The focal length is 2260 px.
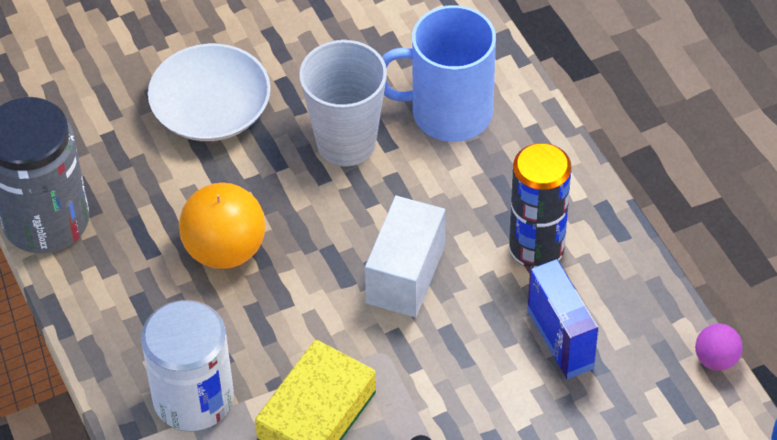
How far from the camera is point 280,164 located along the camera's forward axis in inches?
87.54

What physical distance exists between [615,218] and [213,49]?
0.440m

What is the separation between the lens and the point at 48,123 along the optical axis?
207.3cm

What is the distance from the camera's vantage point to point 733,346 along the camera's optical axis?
2.047m

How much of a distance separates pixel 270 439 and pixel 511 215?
311 millimetres

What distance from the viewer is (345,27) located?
91.60 inches

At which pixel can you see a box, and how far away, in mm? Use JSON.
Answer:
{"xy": [405, 256], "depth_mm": 2081}

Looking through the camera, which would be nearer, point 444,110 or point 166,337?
point 166,337

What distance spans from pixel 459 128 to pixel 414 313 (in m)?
0.214

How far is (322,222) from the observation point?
2.181 m

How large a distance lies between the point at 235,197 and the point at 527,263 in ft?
0.928

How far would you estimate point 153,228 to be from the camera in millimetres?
2180

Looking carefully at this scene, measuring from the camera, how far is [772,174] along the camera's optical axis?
3.358m

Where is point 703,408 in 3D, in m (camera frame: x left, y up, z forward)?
(-0.286, -0.171, 2.052)

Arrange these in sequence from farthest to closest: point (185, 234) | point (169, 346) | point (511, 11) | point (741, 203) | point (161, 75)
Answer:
point (511, 11)
point (741, 203)
point (161, 75)
point (185, 234)
point (169, 346)

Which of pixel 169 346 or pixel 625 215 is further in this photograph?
pixel 625 215

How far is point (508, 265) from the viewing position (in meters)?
2.148

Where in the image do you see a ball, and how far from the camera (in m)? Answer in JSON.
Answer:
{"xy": [718, 346], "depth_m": 2.044}

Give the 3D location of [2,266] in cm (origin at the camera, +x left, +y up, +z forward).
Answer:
(49.1, -5.9, 287.4)
